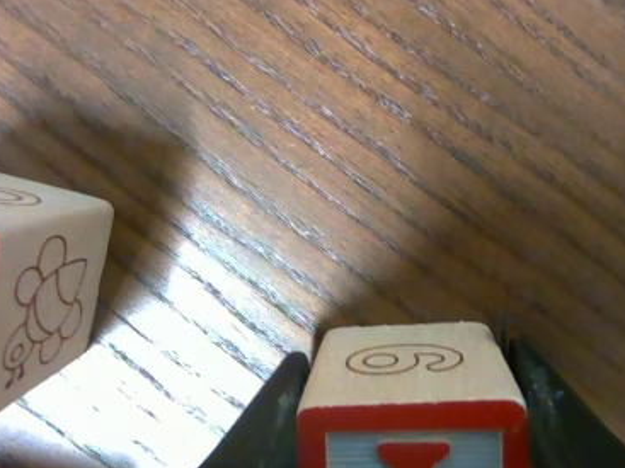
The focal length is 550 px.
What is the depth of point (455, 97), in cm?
9.4
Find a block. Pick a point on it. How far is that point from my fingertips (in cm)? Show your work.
Where the fingertips would meet: pixel (393, 394), depth: about 9.5 cm
Block: pixel (412, 426), depth: about 7.0 cm
Forward = object depth - fingertip depth = 7.0 - 9.5 = -2.5 cm
Right of the fingertips: about 0.2 cm
Down from the fingertips: about -0.5 cm
Total distance = sqrt(forward^2 + right^2 + down^2) = sqrt((-2.5)^2 + 0.2^2 + (-0.5)^2) = 2.6 cm
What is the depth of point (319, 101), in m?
0.094
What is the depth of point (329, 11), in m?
0.093
